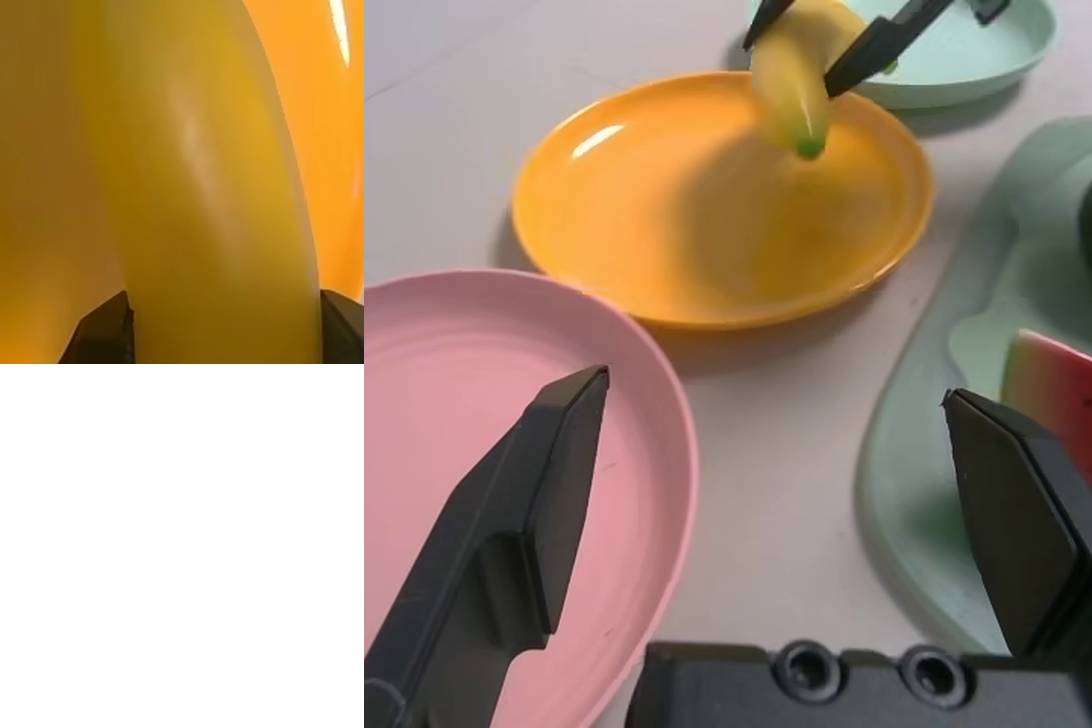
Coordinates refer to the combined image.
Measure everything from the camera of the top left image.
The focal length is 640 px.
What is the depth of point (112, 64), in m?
0.10
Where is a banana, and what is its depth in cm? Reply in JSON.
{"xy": [207, 259], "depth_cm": 10.5}
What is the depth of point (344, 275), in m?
0.22
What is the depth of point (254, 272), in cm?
10.7
